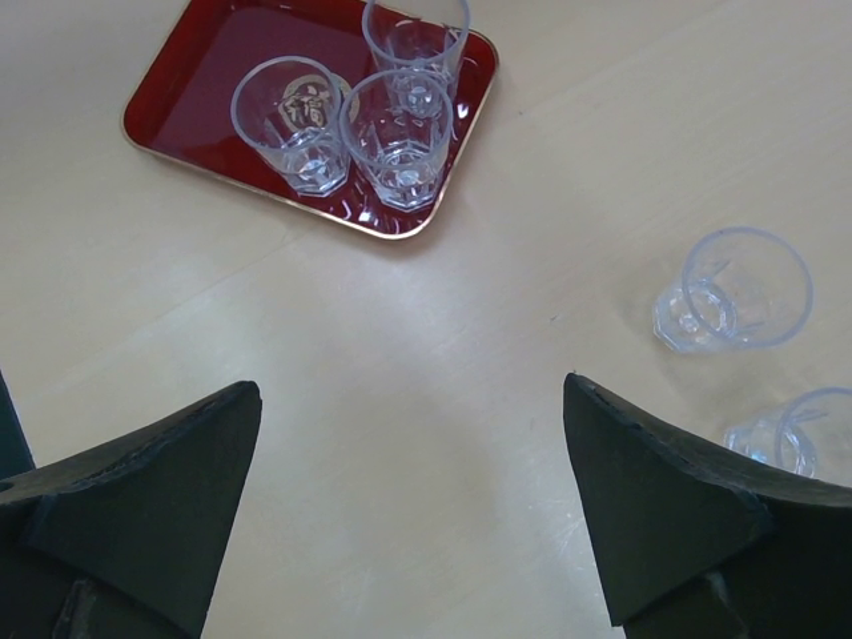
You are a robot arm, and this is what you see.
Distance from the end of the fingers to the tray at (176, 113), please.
342 millimeters.

